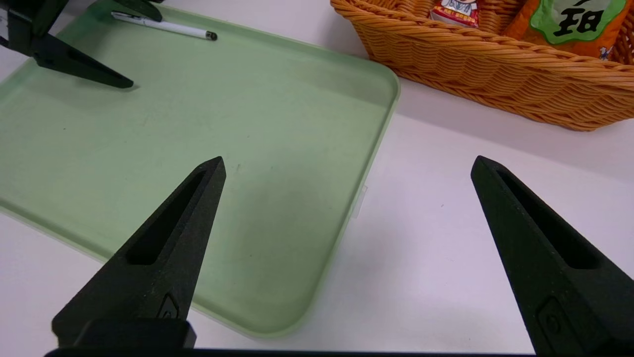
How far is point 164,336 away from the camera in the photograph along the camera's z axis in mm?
55

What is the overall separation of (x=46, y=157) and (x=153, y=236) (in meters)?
0.307

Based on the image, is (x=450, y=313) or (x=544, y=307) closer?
(x=544, y=307)

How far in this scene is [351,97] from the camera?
1.043 ft

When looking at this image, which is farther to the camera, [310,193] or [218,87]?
[218,87]

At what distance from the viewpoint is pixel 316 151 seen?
0.954 ft

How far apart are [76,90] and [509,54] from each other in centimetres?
40.5

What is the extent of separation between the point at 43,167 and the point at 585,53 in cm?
50.4

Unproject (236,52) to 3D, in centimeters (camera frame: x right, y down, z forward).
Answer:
(-9.1, -14.1, 35.2)

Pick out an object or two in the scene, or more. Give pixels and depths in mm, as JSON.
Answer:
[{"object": "thin white pen", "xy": [163, 26], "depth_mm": 372}]

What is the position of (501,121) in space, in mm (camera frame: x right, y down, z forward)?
(171, -56, 302)

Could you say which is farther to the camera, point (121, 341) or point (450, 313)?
point (450, 313)

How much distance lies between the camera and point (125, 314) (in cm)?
5.9

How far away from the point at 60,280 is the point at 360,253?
0.765ft

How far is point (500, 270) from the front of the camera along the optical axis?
9.40 inches

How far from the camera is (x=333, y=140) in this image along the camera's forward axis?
0.969 feet

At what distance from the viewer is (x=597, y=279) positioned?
6.7cm

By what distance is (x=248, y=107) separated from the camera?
316 mm
